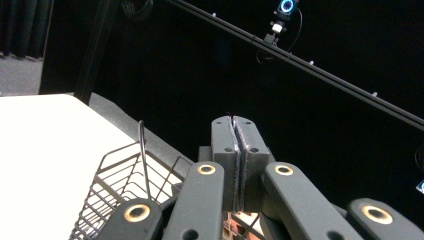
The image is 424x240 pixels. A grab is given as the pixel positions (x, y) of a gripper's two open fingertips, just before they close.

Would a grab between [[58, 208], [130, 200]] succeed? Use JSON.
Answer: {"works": true}

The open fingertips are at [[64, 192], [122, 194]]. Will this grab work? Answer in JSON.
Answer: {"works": true}

